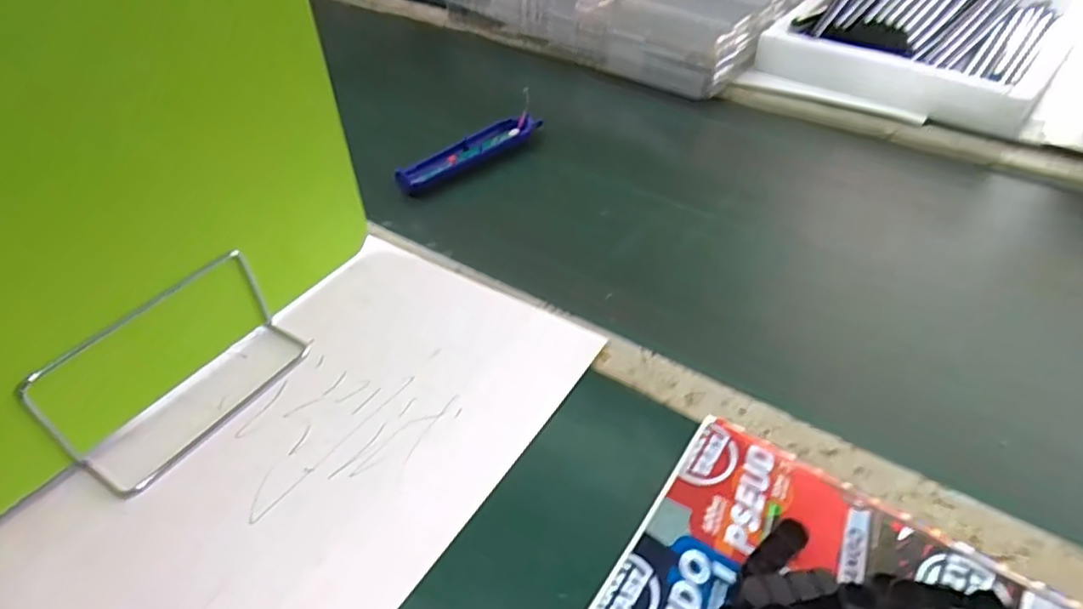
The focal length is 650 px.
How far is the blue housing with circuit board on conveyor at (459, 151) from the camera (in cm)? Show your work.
Opposite edges: (398, 187), (540, 119)
Physical size ≈ 16.2 cm
Size in pixels = √((540 − 398)² + (187 − 119)²) = 157 px
Depth = focal length × physical size ÷ size in pixels = 650 × 16.2 ÷ 157 = 67.1 cm
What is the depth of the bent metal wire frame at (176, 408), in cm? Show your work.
Opposite edges: (62, 451), (265, 301)
Physical size ≈ 16.3 cm
Size in pixels = √((265 − 62)² + (451 − 301)²) = 252 px
Depth = focal length × physical size ÷ size in pixels = 650 × 16.3 ÷ 252 = 42.0 cm
